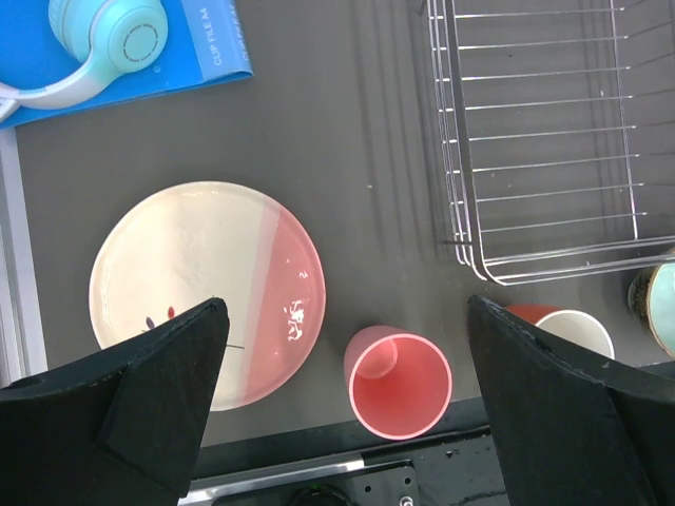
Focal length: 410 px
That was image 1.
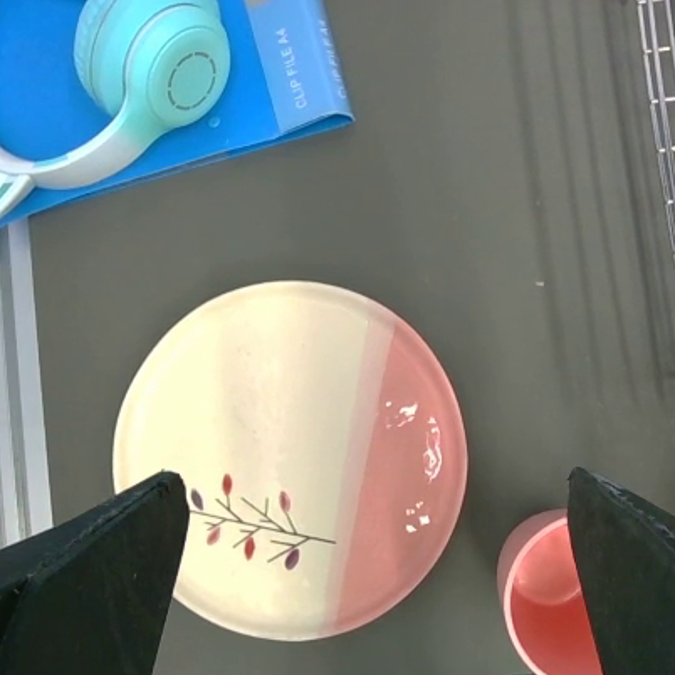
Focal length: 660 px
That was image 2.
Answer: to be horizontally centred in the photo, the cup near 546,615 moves left.
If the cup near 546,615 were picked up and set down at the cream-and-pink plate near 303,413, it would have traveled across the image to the left.
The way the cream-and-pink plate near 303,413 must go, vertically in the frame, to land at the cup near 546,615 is down.
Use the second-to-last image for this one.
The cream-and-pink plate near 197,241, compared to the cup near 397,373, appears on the left side in the image.
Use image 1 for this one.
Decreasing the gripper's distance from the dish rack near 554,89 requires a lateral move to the right.
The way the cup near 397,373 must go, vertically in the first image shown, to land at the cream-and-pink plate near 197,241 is up.
